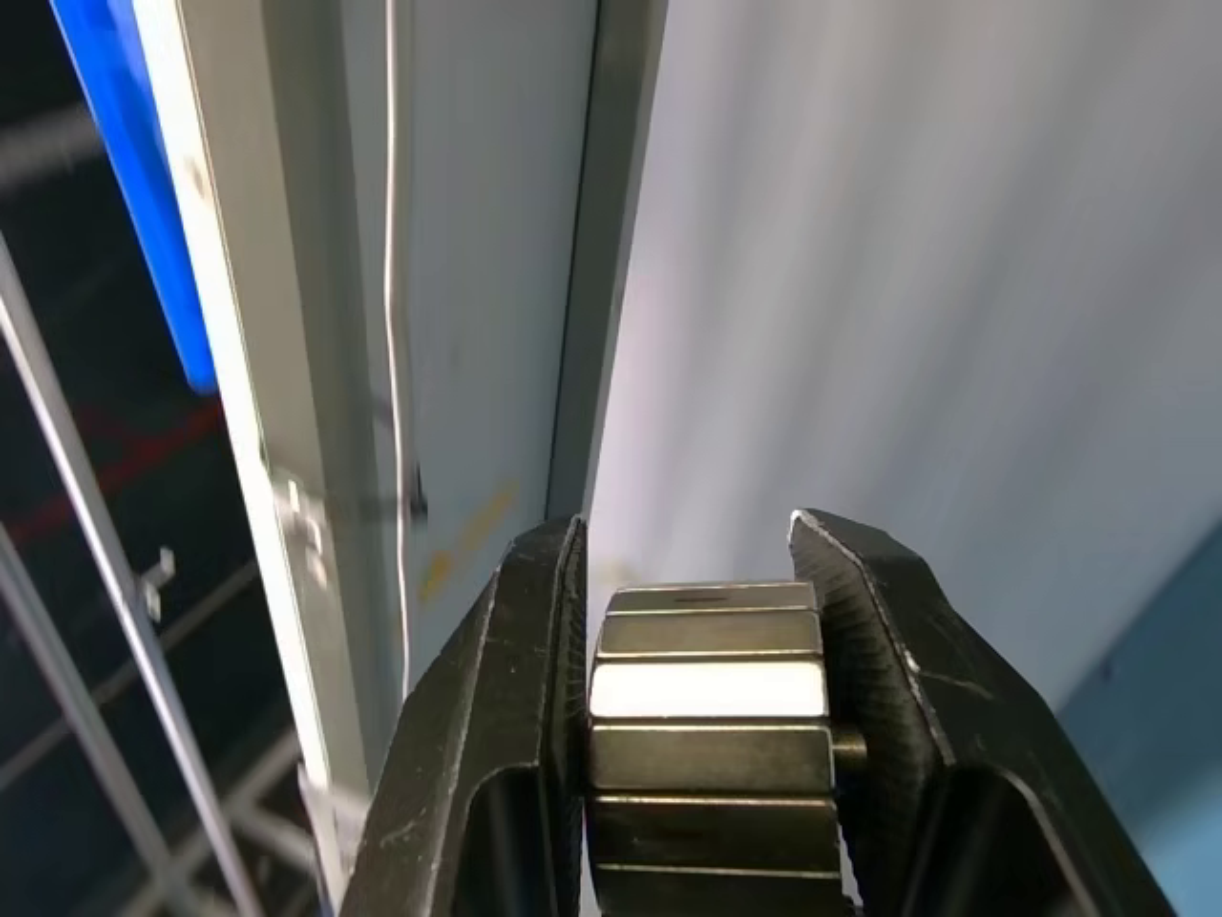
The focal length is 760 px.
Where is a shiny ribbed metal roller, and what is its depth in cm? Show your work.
Pixel: (711, 810)
Edges: (589, 754), (831, 747)
Size in the image = √((831 − 589)² + (754 − 747)²) = 242 px
Real size ≈ 2.3 cm
Distance from the camera = focal length × real size / size in the image = 760 × 2.3 / 242 = 7.2 cm
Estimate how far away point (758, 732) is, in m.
0.070
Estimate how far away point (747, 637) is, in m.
0.077
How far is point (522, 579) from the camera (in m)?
0.080
